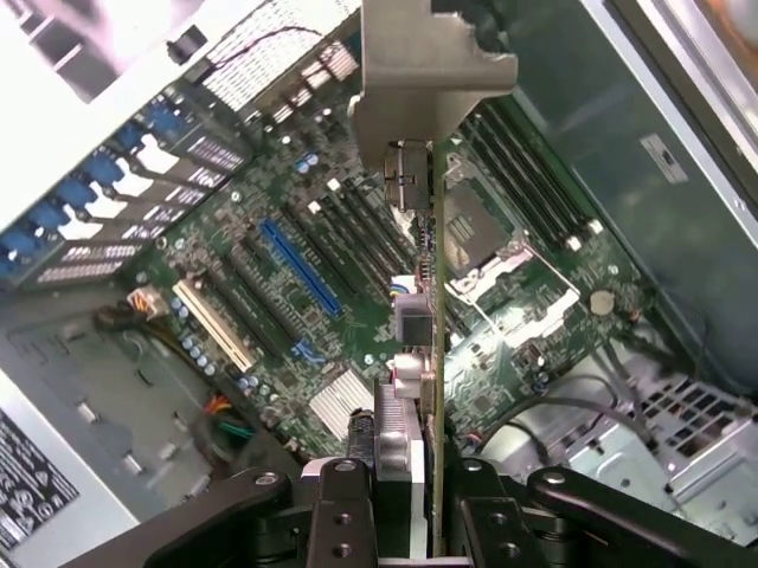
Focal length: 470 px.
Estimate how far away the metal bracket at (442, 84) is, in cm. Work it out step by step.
Physical size ≈ 2.6 cm
Endpoints: (364, 84), (514, 84)
Size in the image = 514 - 364 = 150 px
Depth = focal length · physical size / size in the image = 470 · 2.6 / 150 = 8.1 cm
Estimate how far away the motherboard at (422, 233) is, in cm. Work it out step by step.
Physical size ≈ 31.1 cm
Endpoints: (222, 390), (541, 141)
Size in the image = √((541 - 222)² + (390 - 141)²) = 405 px
Depth = focal length · physical size / size in the image = 470 · 31.1 / 405 = 36.1 cm
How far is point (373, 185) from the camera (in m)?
0.359
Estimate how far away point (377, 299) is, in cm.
36.8
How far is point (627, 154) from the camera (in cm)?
27.4
